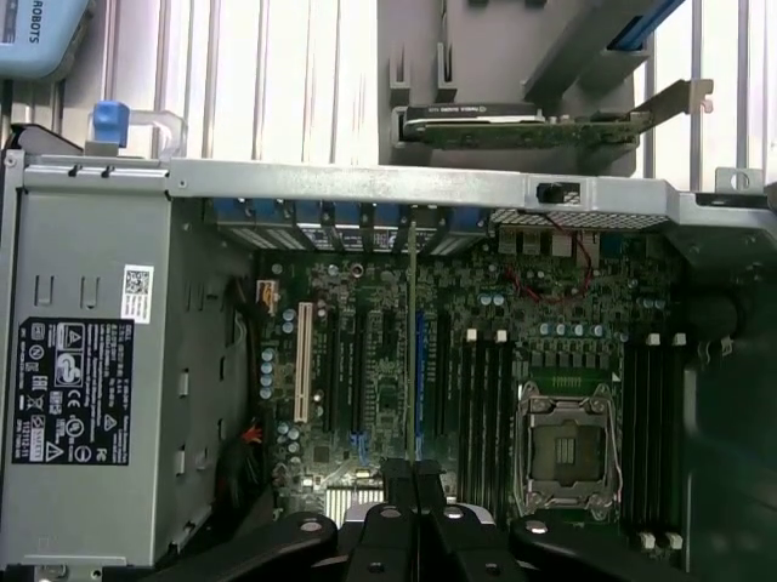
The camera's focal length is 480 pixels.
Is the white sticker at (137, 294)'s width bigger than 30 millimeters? No
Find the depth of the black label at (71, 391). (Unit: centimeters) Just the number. 20.7
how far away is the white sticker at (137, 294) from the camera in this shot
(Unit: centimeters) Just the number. 21.0
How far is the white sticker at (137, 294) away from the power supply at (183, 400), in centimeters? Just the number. 6.0
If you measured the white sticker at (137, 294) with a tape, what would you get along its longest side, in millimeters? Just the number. 25
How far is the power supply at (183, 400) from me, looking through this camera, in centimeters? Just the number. 23.7
